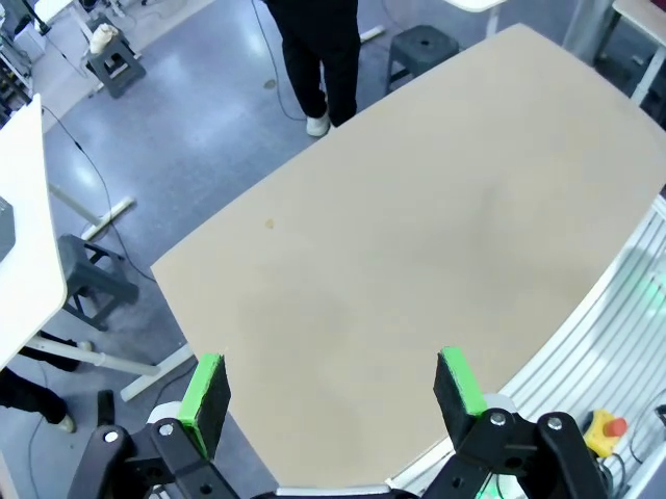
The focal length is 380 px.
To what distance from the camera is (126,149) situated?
7.177 ft

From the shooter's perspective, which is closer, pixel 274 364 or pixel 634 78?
pixel 274 364

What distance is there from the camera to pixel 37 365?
1.699 m

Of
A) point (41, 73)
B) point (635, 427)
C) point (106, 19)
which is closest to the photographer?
point (635, 427)

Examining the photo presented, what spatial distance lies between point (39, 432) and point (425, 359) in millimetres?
2254

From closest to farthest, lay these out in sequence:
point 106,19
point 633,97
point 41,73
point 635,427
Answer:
point 635,427
point 633,97
point 106,19
point 41,73

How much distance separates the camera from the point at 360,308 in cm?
64.0

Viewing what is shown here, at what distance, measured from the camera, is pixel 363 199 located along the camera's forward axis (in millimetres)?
718

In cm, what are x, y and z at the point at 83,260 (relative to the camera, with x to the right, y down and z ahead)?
(-110.6, 1.7, 144.2)

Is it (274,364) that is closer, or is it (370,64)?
(274,364)

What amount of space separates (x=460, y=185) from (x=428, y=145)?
0.116 metres

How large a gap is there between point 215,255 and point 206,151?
59.62 inches

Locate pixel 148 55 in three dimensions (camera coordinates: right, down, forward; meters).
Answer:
(-1.560, -1.718, 2.644)

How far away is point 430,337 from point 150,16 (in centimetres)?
405.2

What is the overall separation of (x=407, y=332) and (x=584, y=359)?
16.65 inches

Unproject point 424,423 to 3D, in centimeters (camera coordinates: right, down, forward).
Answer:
(14.8, 26.6, 55.0)

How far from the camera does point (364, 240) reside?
0.685 metres

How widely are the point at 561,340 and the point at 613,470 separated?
0.334 metres

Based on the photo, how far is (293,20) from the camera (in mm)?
1174

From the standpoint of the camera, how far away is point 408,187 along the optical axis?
28.05 inches

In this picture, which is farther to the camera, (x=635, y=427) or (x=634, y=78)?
(x=634, y=78)

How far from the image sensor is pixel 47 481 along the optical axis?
1.420 meters

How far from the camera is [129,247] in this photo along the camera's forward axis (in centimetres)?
187.8
